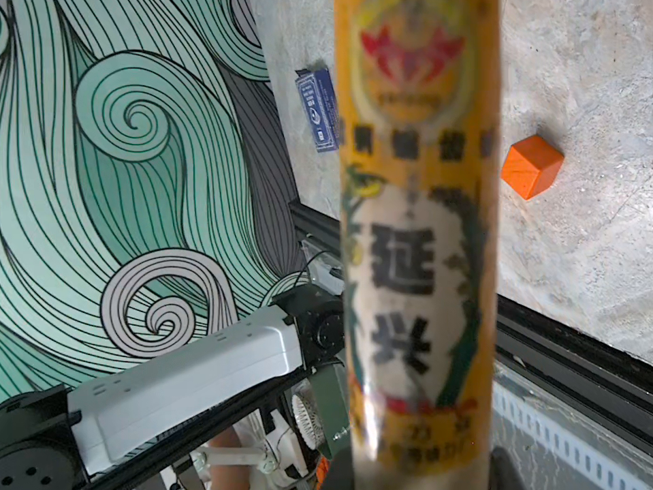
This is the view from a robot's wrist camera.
Checking: how far is the spot at pixel column 190, row 242 from my camera right now (centimetres)? 80.2 centimetres
Work out how far the spot at pixel column 596, row 421 is from the spot at pixel column 39, row 101. Measure in centimetres. 74.3 centimetres
what's the real distance the spot at pixel column 287, row 324 to the spot at pixel column 271, row 84
Measure in centimetres. 38.3 centimetres
which of the spot at pixel column 271, row 84 and the spot at pixel column 612, row 373 does the camera see from farther away the spot at pixel column 271, row 84
Assess if the spot at pixel column 287, row 324 is at a larger distance from the camera than the spot at pixel column 235, row 143. Write 1 for yes and 0 for no. 0
